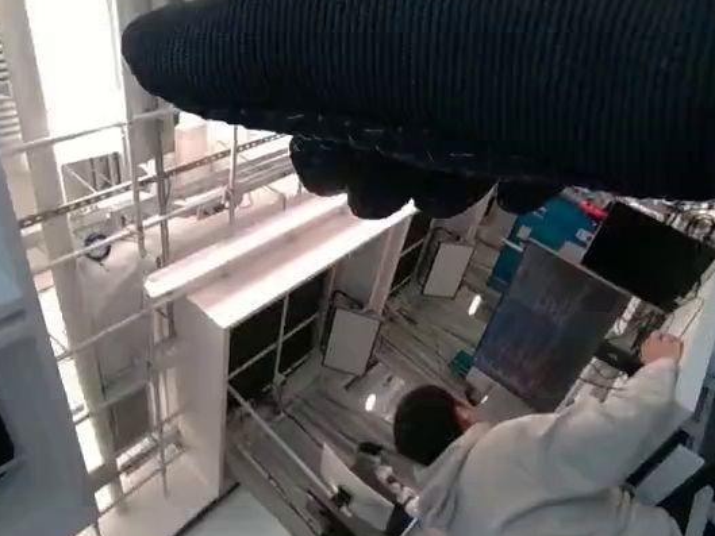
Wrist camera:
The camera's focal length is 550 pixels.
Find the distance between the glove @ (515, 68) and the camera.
Roughly 6.1 centimeters from the viewpoint.

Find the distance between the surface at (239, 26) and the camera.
Roughly 7.7 centimeters from the viewpoint.

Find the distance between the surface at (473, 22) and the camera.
Roughly 6.2 centimeters from the viewpoint.

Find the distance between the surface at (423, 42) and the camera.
Roughly 6.5 centimeters from the viewpoint.

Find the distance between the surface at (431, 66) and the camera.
Roughly 6.6 centimeters from the viewpoint.

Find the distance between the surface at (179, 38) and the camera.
Roughly 8.3 centimeters from the viewpoint.

